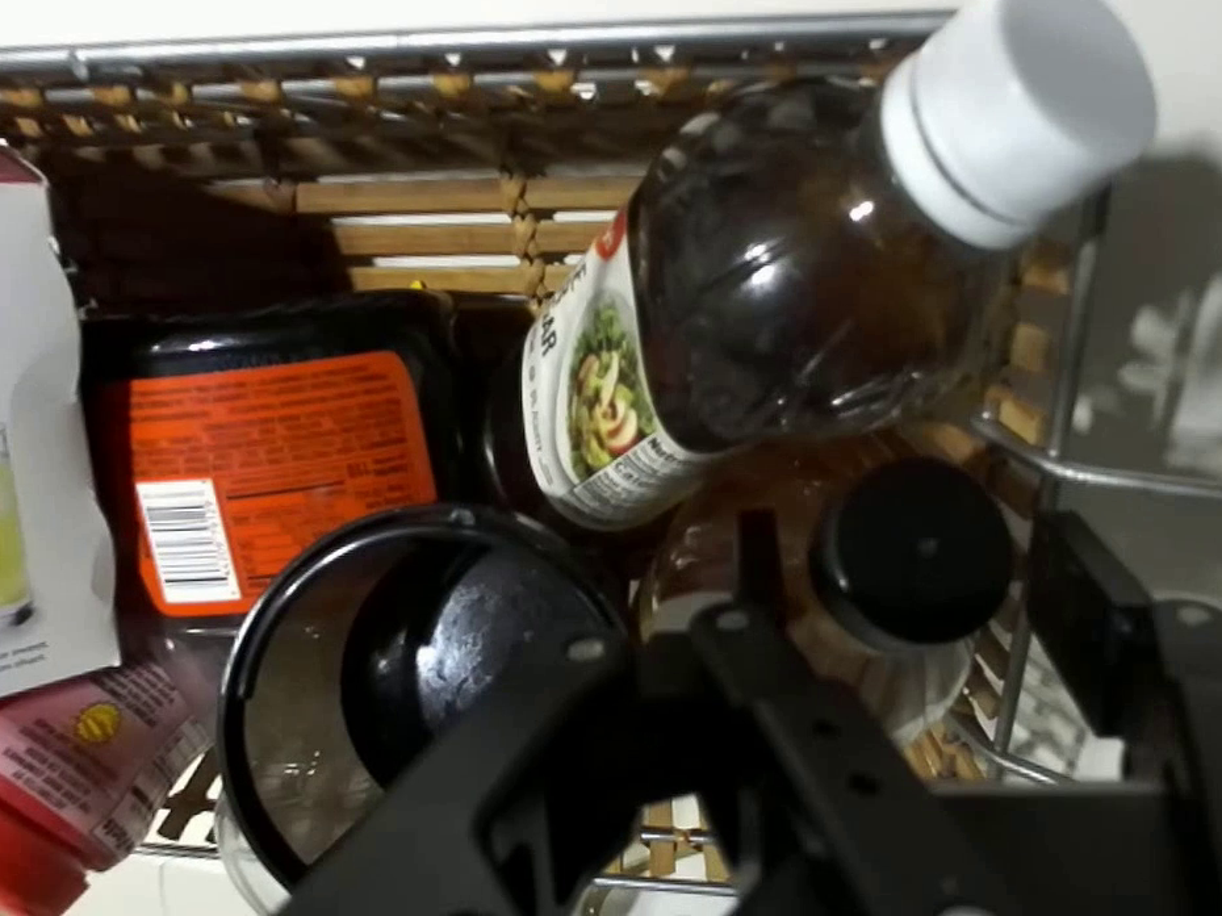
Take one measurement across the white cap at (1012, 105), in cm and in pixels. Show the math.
Actual size: about 2.7 cm
Endpoints: (950, 20), (1078, 195)
Apparent size = sqrt((1078 - 950)^2 + (195 - 20)^2) = 217 px
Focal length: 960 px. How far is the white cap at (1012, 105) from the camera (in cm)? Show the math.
Depth = focal length * actual size / apparent size = 960 * 2.7 / 217 = 11.9 cm
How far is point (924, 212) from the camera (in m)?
0.13
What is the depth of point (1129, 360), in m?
0.28
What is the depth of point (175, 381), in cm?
21.4
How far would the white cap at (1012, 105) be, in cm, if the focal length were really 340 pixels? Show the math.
Depth = focal length * actual size / apparent size = 340 * 2.7 / 217 = 4.2 cm
